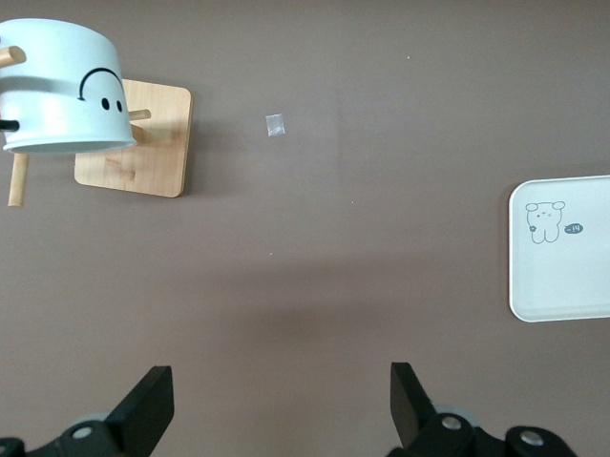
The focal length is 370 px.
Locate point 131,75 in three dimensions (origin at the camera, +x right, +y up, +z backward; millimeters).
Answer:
(-255, 224, -543)

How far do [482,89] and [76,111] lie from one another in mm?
517

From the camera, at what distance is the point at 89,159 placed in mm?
549

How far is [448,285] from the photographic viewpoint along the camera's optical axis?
0.569m

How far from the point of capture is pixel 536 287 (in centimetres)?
56.4

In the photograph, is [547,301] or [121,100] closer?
[121,100]

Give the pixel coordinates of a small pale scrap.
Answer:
(275, 126)

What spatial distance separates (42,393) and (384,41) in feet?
2.519

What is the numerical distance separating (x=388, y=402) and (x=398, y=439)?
68 mm

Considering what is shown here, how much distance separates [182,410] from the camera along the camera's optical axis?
1.959 ft

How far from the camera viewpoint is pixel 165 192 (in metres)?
0.554

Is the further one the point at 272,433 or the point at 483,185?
the point at 272,433

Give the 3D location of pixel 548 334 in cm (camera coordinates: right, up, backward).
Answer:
(38.5, -16.8, -57.5)

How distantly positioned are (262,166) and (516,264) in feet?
1.362

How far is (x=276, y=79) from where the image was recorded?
541mm

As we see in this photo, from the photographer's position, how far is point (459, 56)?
53.4 cm

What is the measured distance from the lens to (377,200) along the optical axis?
557 mm

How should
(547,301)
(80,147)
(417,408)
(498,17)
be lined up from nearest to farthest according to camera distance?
(417,408) < (80,147) < (498,17) < (547,301)
